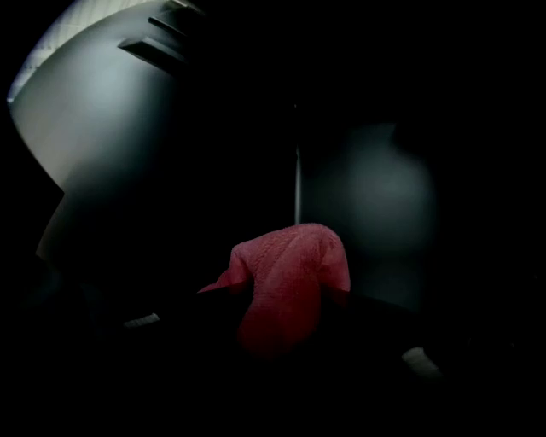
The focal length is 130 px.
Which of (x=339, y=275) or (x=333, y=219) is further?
(x=333, y=219)

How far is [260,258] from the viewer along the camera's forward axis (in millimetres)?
87

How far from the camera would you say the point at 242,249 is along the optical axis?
101mm

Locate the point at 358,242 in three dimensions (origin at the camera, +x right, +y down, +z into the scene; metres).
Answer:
(0.101, 0.033, 0.137)

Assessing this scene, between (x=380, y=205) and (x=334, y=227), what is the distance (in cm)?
6.2

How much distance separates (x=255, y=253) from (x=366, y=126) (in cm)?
22.6

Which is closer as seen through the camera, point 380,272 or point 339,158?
point 380,272

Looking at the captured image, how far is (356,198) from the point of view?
14.5cm

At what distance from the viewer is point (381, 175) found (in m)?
0.130

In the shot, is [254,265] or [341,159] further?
[341,159]

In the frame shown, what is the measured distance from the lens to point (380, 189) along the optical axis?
130 mm

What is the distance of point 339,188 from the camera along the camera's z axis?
0.519 ft

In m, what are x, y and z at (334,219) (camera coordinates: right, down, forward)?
(0.077, 0.005, 0.157)

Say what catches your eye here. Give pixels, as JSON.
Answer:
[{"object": "cloth", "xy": [290, 274]}]

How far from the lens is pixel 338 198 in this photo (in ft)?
0.517

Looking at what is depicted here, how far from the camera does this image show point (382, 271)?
11.7 centimetres

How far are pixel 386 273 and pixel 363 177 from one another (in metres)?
0.121

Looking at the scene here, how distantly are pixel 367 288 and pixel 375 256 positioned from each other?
0.039 metres
